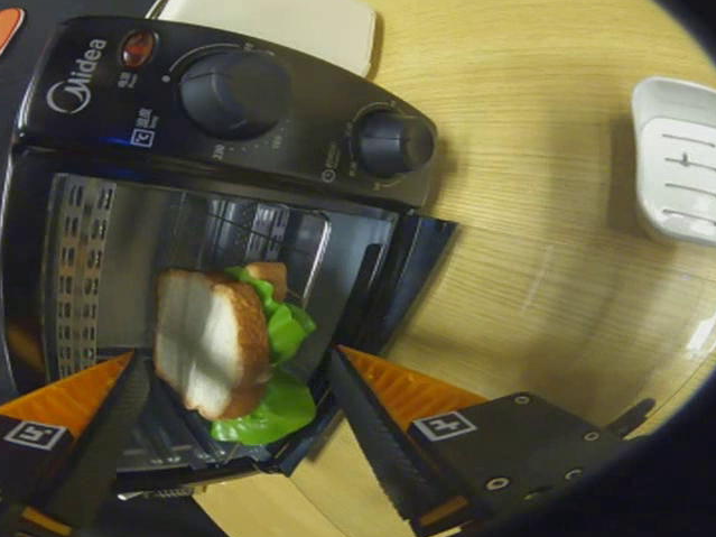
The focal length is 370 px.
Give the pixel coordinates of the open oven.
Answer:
(224, 184)

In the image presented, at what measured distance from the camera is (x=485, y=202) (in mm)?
180

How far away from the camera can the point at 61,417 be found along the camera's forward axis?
0.244ft

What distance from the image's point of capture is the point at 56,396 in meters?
0.08

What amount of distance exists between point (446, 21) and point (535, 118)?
9.7cm

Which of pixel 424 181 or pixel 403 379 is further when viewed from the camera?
pixel 424 181

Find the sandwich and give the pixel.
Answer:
(224, 341)

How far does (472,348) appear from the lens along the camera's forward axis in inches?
7.06

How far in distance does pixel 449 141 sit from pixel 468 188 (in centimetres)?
3.3

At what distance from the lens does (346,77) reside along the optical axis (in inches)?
5.31

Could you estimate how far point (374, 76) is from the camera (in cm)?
22.6

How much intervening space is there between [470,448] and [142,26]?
17.0 cm

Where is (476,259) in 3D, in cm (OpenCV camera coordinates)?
(6.2, -0.4, 18.2)

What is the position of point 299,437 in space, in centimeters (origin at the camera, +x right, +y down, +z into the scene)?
(-2.9, 12.9, 22.0)

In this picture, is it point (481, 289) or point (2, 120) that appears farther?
point (2, 120)

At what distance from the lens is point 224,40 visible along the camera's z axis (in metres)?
0.10

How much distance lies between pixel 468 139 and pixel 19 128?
20.1cm

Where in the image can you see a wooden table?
[538,105]

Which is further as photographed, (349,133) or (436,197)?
(436,197)

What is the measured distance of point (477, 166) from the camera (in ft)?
0.59
